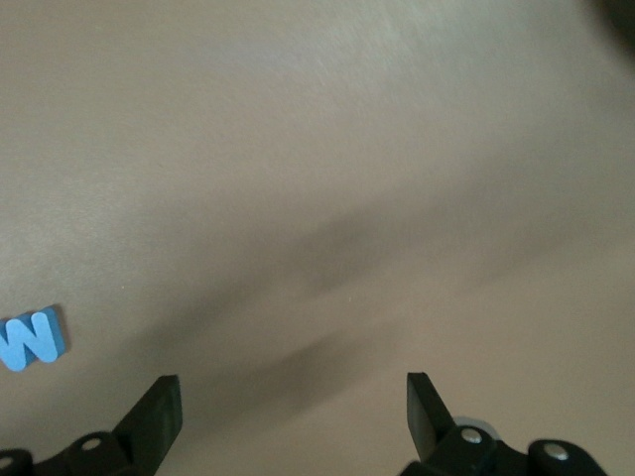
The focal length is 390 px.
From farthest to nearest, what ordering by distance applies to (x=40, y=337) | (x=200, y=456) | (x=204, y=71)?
(x=200, y=456)
(x=40, y=337)
(x=204, y=71)

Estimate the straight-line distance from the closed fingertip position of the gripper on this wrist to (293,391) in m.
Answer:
0.089

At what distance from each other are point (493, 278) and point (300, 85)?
16.0cm

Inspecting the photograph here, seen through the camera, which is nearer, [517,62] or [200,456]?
[517,62]

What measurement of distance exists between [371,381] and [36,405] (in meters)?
0.210

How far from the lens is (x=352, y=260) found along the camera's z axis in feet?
0.740

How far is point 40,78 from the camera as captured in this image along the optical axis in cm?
19.3

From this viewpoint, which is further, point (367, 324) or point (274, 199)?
point (367, 324)

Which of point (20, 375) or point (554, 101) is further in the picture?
point (20, 375)

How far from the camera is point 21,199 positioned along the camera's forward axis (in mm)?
207

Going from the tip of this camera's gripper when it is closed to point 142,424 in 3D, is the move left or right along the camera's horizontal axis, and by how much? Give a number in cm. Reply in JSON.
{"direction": "left", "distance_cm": 4.3}

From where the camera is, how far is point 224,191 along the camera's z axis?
0.696 feet

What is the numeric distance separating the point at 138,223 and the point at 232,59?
10.3 centimetres

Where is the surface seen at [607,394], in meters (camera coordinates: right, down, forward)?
(0.195, 0.105, 0.258)

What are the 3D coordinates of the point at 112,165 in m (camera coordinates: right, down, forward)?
(-0.111, -0.040, 0.205)

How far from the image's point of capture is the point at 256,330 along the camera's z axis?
0.233m

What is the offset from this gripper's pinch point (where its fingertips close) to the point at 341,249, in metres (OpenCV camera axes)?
(0.024, -0.054, 0.060)

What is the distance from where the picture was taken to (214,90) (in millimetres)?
199

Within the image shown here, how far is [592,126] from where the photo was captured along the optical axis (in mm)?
215

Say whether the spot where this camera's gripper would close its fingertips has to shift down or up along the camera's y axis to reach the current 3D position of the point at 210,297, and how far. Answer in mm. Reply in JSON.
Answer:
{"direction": "up", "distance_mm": 26}

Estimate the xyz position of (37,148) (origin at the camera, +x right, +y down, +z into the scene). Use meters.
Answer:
(-0.149, -0.048, 0.201)

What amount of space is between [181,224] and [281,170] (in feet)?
0.210

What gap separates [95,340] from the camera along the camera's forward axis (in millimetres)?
229

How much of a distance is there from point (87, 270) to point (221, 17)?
6.15 inches

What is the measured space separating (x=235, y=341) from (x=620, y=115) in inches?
10.15

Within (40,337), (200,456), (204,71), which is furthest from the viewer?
(200,456)

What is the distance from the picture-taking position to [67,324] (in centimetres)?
22.5
